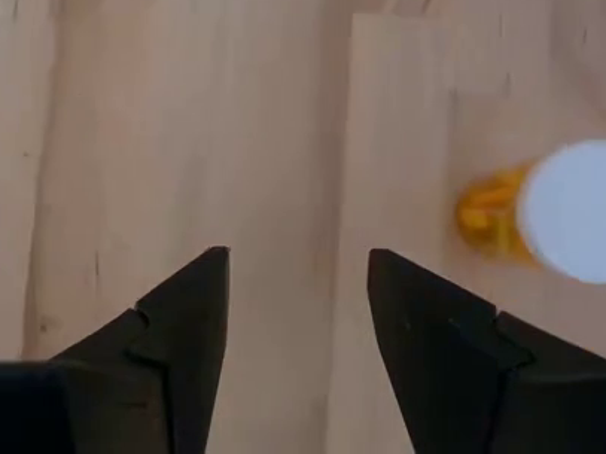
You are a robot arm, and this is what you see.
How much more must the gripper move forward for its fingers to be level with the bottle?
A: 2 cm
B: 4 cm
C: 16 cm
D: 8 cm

B

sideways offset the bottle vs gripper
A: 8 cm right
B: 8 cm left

A

